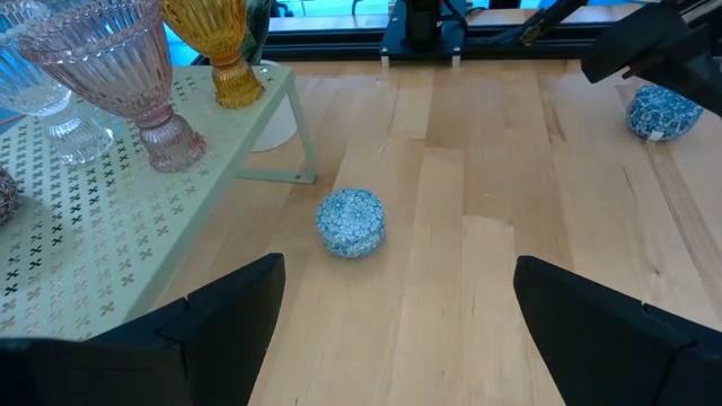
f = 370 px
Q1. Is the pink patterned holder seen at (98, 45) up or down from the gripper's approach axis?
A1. up

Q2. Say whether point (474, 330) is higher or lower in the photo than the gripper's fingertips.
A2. lower

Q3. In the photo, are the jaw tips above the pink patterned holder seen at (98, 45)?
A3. no

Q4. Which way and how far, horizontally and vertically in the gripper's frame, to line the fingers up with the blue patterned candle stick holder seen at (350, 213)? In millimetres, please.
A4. left: 23 millimetres; down: 61 millimetres

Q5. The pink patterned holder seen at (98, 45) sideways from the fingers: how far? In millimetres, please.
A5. left: 136 millimetres

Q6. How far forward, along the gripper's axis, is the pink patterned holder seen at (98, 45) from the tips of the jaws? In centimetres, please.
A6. ~8.9 centimetres

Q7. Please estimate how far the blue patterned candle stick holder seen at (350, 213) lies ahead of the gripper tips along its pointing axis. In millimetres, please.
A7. ~206 millimetres

